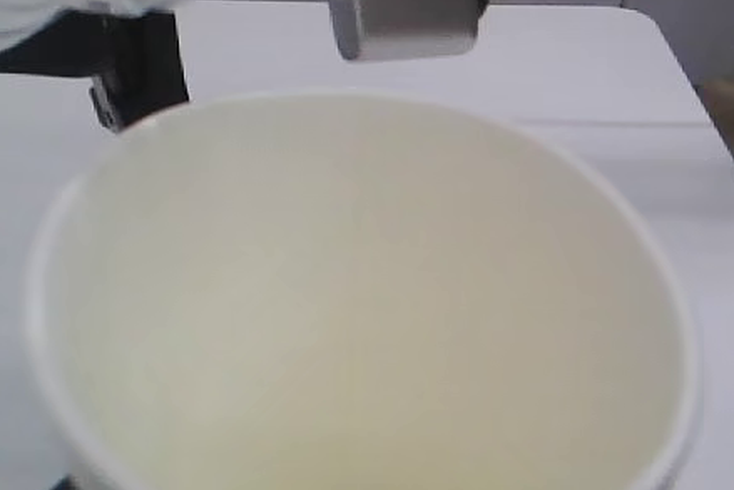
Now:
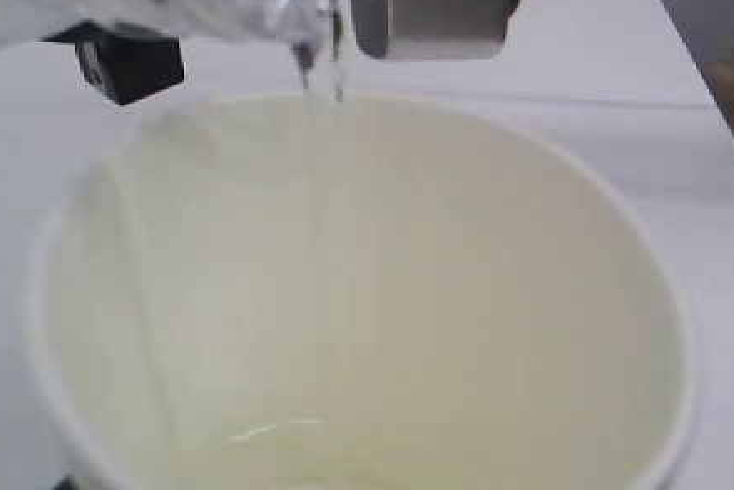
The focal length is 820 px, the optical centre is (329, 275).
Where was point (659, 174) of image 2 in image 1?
[660, 194]
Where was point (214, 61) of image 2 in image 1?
[216, 97]
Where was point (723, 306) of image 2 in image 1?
[729, 324]
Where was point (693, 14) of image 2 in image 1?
[690, 33]
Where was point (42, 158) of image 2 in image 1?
[49, 198]
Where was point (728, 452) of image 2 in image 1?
out of view
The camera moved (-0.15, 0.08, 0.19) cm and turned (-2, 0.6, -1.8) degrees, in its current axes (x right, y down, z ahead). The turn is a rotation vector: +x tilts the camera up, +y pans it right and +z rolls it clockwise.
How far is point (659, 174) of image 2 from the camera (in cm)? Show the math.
Same point in image 1: (660, 194)
Lens distortion: small
Without the rotation = (660, 194) rotated by (2, -0.6, 1.8) degrees = (654, 176)
Shift in x = 654 - 659 = -5 px, too small to triangulate
Estimated depth ~ 34.4 cm
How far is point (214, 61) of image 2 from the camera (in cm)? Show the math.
Same point in image 1: (216, 97)
Lens distortion: small
Without the rotation = (216, 97) rotated by (2, -0.6, 1.8) degrees = (212, 63)
Shift in x = 212 - 214 = -2 px, too small to triangulate
Estimated depth ~ 42.8 cm
